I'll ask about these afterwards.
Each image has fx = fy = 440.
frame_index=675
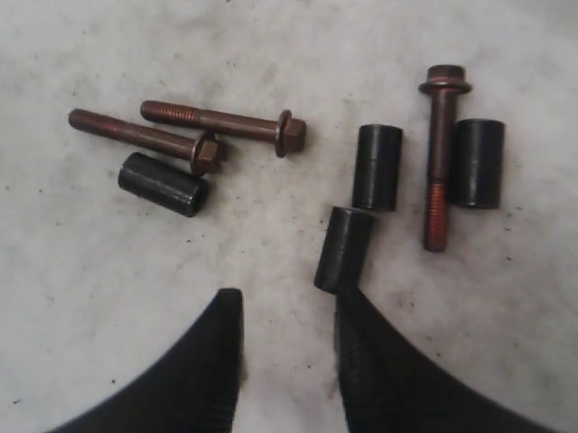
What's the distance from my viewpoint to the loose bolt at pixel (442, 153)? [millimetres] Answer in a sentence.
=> Seen from the camera, the loose bolt at pixel (442, 153) lies at a depth of 175 mm.
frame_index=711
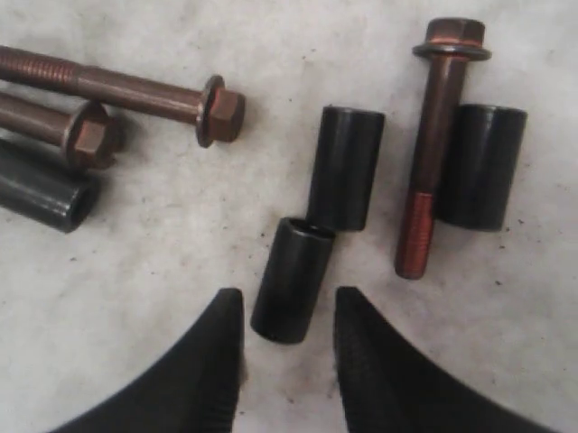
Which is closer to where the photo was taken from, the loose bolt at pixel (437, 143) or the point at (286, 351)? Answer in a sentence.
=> Depth-wise, of the loose bolt at pixel (437, 143) and the point at (286, 351), the nearer is the loose bolt at pixel (437, 143).
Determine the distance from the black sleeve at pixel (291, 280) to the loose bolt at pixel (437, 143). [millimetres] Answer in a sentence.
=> The loose bolt at pixel (437, 143) lies at a distance from the black sleeve at pixel (291, 280) of about 56 mm.
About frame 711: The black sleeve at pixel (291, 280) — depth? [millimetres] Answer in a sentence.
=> The depth at the black sleeve at pixel (291, 280) is 125 mm.
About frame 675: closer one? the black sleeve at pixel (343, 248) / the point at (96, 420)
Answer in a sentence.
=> Looking at the black sleeve at pixel (343, 248) and the point at (96, 420), the camera sits closer to the point at (96, 420).
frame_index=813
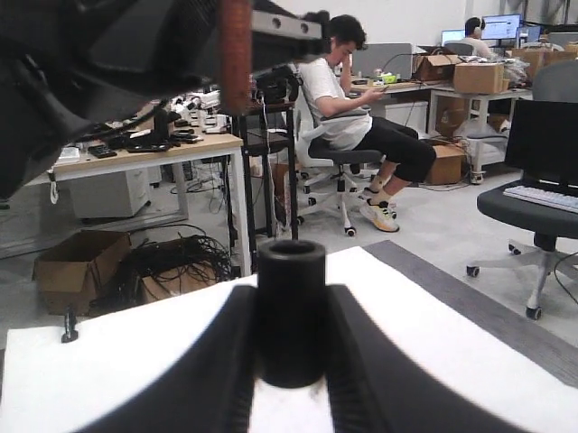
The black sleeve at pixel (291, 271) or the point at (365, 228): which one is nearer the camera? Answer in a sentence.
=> When the black sleeve at pixel (291, 271) and the point at (365, 228) are compared by distance to the camera, the closer is the black sleeve at pixel (291, 271).
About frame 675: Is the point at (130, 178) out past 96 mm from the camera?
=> yes
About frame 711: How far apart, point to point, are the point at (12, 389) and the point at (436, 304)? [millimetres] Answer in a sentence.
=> As the crow flies, the point at (12, 389) to the point at (436, 304) is 142 mm.
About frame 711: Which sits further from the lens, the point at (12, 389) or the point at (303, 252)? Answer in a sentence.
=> Of the two, the point at (303, 252) and the point at (12, 389), the farther is the point at (12, 389).
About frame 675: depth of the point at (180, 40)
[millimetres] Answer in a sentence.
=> The distance from the camera to the point at (180, 40) is 204 mm.
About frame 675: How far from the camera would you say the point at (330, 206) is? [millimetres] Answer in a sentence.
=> The z-distance from the camera to the point at (330, 206) is 190 mm.
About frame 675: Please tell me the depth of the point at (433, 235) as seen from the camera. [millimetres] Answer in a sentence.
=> The depth at the point at (433, 235) is 176 mm.
